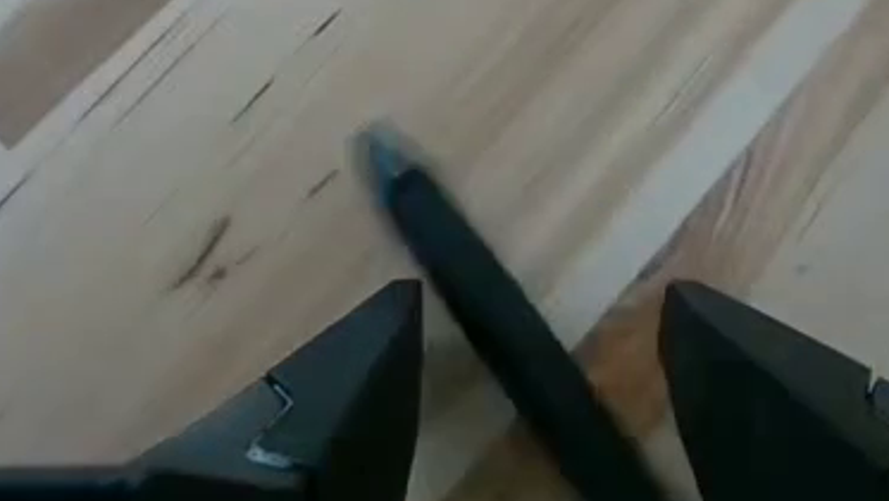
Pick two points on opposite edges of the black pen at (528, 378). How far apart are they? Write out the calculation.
Physical span ≈ 1.0 cm
Edge pixels: (507, 394), (568, 352)
Apparent span = √((568 − 507)² + (394 − 352)²) = 74 px
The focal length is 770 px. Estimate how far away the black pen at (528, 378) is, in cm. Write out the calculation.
Distance = focal length × physical span ÷ apparent span = 770 × 1.0 ÷ 74 = 10.4 cm
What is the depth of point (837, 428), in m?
0.065
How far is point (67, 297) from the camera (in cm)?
12.0
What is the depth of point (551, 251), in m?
0.120
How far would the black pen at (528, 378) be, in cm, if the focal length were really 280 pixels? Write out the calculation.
Distance = focal length × physical span ÷ apparent span = 280 × 1.0 ÷ 74 = 3.8 cm
